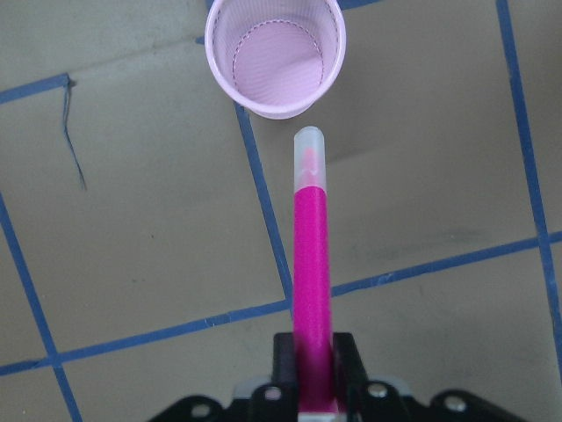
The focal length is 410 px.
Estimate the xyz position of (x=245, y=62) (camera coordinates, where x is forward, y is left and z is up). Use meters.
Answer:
(0.353, 0.032, 0.128)

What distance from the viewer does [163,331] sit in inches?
15.52

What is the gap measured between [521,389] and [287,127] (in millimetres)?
341

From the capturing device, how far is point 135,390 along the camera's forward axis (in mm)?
403

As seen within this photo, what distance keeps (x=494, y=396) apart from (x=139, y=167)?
16.01 inches

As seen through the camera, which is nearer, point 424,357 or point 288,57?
point 288,57

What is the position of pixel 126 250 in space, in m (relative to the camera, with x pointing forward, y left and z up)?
(0.382, 0.147, -0.037)

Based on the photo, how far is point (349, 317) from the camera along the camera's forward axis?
0.390 meters

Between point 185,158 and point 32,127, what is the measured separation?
0.141 meters

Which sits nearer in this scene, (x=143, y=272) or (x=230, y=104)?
(x=230, y=104)

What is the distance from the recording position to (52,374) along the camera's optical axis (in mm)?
402

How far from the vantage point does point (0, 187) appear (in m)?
0.375

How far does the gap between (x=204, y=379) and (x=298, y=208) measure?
0.926 ft

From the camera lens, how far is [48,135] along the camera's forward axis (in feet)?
1.206

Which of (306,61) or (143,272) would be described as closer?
(306,61)

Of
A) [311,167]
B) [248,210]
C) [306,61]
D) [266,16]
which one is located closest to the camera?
[311,167]

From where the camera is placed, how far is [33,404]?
1.333 ft

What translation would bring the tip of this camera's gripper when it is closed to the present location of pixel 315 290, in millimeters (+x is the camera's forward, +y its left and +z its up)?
(4, -1, 26)

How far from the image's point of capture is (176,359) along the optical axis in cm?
39.8

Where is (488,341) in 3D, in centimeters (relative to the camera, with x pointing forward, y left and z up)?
(39.2, -19.8, -12.6)

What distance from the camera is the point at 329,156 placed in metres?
0.368

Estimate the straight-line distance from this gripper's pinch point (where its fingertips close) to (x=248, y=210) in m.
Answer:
0.227

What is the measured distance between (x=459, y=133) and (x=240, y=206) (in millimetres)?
207

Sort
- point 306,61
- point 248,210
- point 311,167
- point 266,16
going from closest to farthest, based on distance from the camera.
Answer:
1. point 311,167
2. point 266,16
3. point 306,61
4. point 248,210

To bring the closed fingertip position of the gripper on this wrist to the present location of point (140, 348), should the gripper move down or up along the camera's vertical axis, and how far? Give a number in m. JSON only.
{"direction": "down", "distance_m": 0.076}

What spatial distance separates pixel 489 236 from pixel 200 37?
316 mm

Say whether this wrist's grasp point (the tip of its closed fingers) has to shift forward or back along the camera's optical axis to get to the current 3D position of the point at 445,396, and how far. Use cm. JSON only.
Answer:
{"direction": "back", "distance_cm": 5.2}
